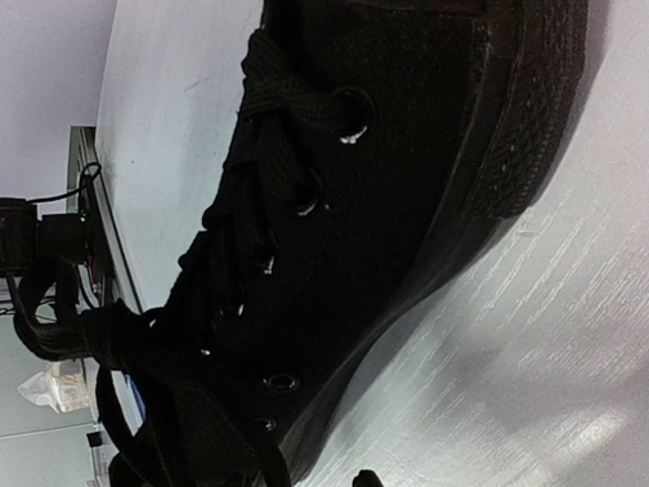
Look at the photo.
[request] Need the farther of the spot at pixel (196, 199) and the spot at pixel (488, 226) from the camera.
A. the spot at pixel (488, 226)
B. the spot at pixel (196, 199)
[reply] B.
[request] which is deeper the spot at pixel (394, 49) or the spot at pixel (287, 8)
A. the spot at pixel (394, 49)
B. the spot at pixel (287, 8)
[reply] B.
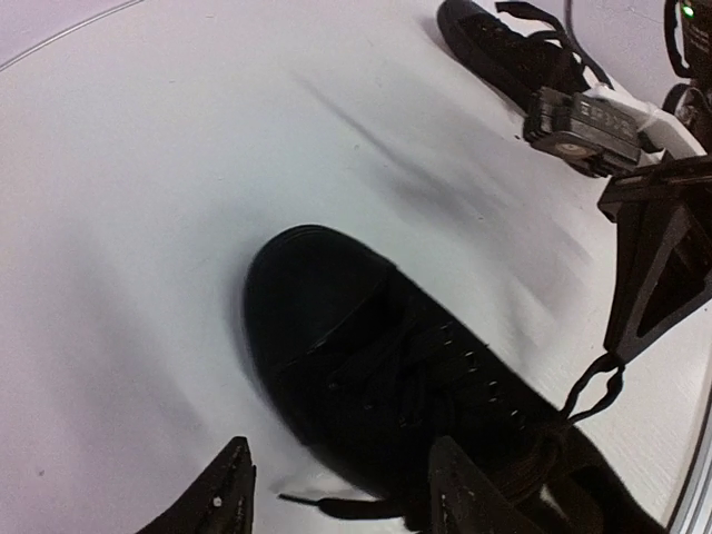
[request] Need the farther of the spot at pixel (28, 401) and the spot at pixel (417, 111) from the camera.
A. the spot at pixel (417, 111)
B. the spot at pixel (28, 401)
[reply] A.
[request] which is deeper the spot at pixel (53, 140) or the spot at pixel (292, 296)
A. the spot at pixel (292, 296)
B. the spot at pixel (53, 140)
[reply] B.
